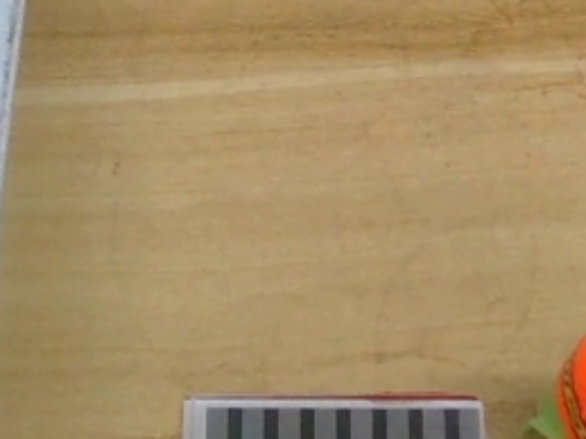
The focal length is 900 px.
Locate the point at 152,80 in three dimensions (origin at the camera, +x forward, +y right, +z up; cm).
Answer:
(17.5, -2.7, 2.7)

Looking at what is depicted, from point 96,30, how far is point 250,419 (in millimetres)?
124

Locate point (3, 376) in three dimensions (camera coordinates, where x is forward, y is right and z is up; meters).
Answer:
(0.140, -0.045, -0.025)

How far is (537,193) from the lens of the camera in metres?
0.163

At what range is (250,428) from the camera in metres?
0.076

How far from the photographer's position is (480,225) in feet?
0.520

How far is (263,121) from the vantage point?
0.558ft

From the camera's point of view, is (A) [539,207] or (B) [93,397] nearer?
(B) [93,397]

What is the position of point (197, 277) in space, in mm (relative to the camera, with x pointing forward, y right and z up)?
(151, -16, -10)

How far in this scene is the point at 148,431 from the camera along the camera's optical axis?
0.446 ft

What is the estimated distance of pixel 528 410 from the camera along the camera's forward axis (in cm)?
14.0

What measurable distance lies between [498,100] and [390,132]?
0.023 meters

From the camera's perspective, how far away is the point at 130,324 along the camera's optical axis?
14.5cm

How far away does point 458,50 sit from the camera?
0.182m

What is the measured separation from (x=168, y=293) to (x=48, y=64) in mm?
57

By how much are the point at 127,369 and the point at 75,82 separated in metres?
0.062

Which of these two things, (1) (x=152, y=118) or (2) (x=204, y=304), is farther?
(1) (x=152, y=118)

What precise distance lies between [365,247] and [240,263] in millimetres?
22

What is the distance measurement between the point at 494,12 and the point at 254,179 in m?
0.067

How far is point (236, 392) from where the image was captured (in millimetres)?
140
